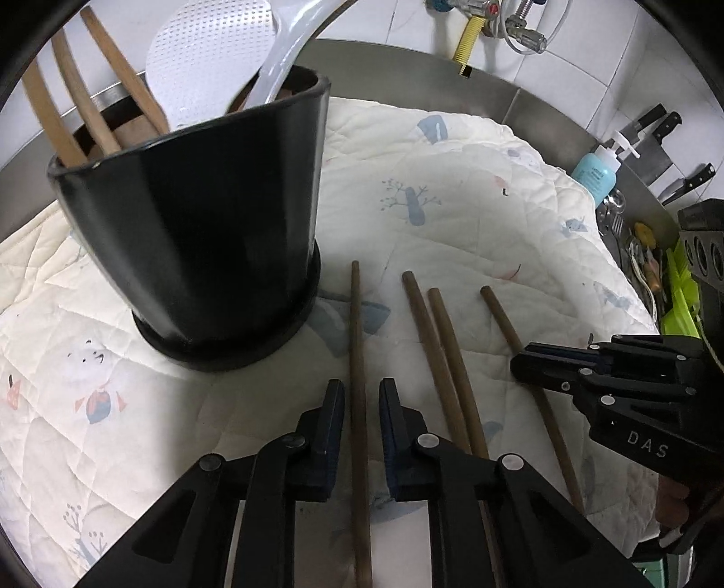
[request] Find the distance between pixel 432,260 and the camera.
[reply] Approximately 18cm.
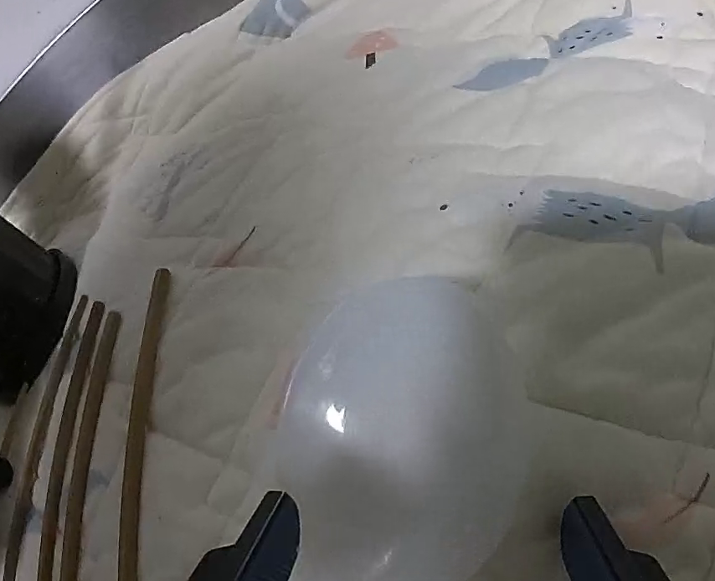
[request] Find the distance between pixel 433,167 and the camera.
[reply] Approximately 19cm.
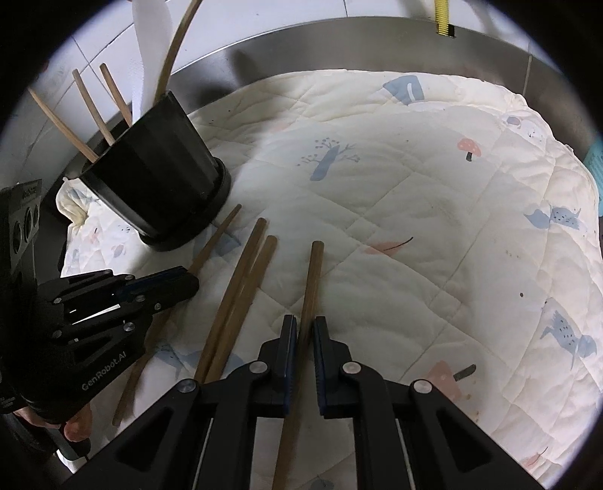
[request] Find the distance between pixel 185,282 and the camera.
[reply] Approximately 15cm.
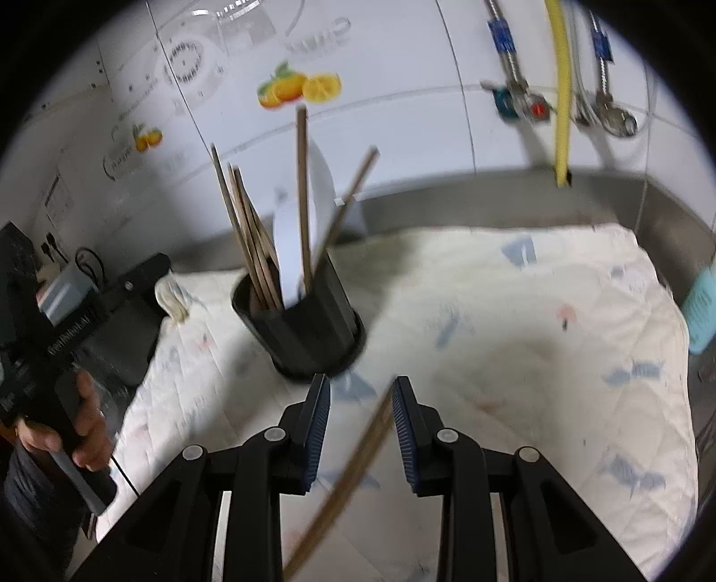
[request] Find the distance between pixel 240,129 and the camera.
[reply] Approximately 27cm.
